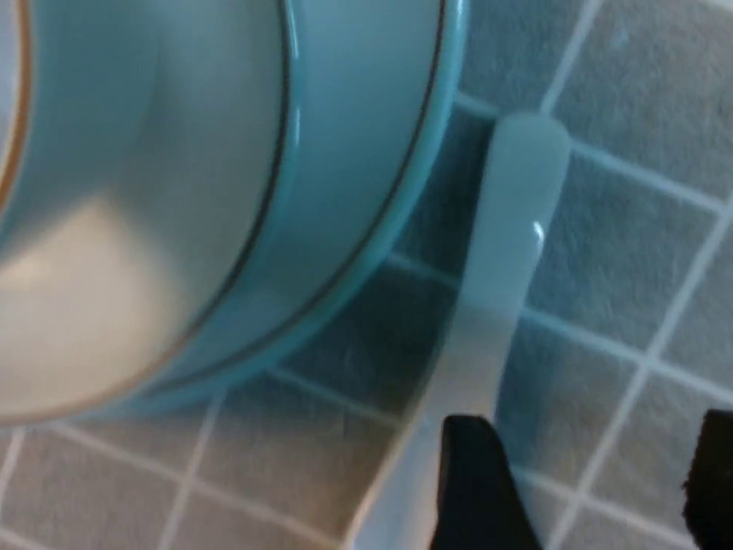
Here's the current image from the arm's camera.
(1) Give me the depth of the spot at (172, 218).
Solution: The camera is 16.2 centimetres from the spot at (172, 218).
(2) Where along the depth axis is the spot at (553, 515), counting from the camera?
Solution: I'd estimate 18.6 centimetres.
(3) How far is the spot at (109, 358) from where the picture was taken?
Solution: The depth is 16.8 centimetres.
(4) How far away does the spot at (18, 377) sit from the point where this was shot?
Solution: 17.0 centimetres from the camera.
(5) Is the spot at (222, 59) nearer to the camera than the spot at (547, 438), or the other way round?
Solution: The spot at (222, 59) sits closer.
(6) Could you estimate how far the spot at (669, 44) is from the camera?
Solution: That's 16.1 centimetres.
(7) need distance the spot at (172, 218) to the spot at (109, 358)
Solution: They're about 3.9 centimetres apart.
(8) Estimate the real-world distance between the spot at (669, 44) and the spot at (222, 59).
Solution: The distance is about 10.1 centimetres.
